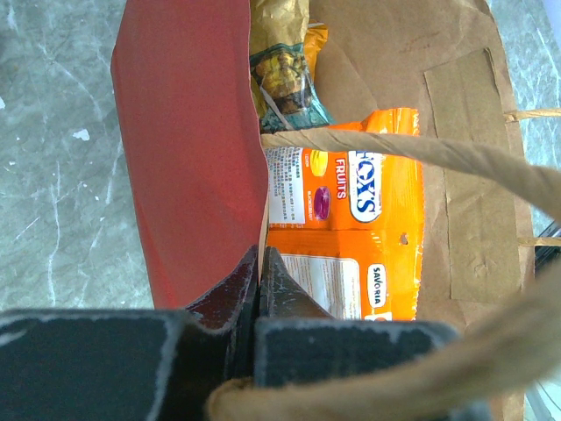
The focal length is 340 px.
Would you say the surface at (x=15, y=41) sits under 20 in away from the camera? Yes
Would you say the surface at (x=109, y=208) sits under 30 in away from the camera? Yes
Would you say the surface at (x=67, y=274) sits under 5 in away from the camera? No
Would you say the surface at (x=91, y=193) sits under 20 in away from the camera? Yes
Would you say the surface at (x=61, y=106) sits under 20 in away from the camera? Yes
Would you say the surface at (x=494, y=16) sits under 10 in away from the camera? No
